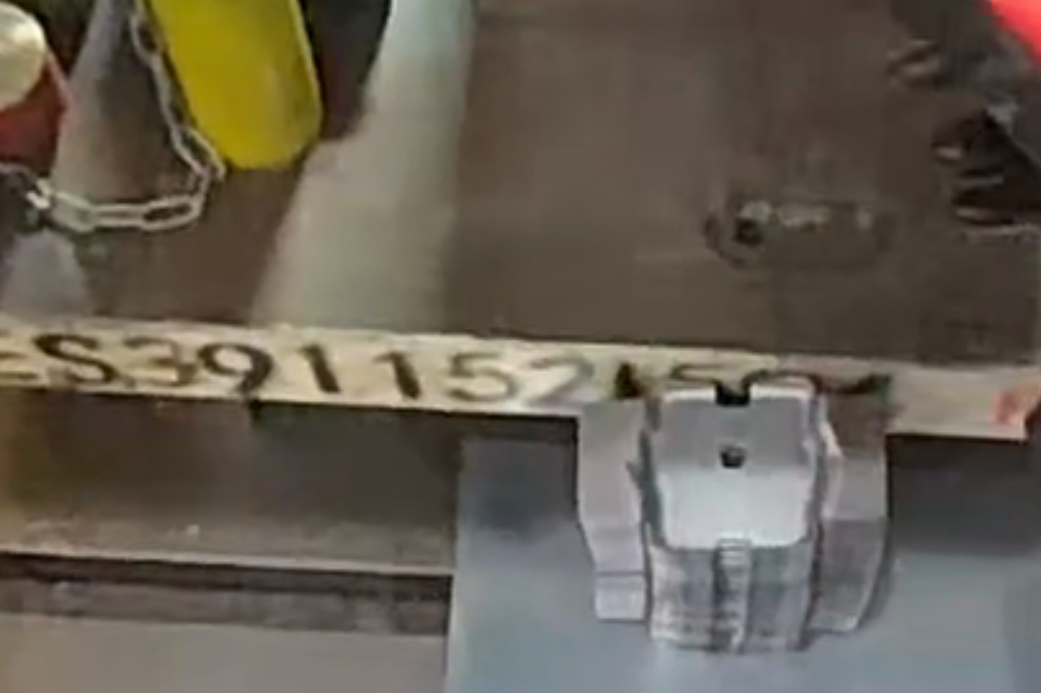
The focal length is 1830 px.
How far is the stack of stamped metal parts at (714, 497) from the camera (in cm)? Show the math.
Opposite edges: (577, 513), (889, 513)
True size ≈ 10.2 cm
Apparent size = 889 - 577 = 312 px
Distance = focal length * true size / apparent size = 1830 * 10.2 / 312 = 59.8 cm
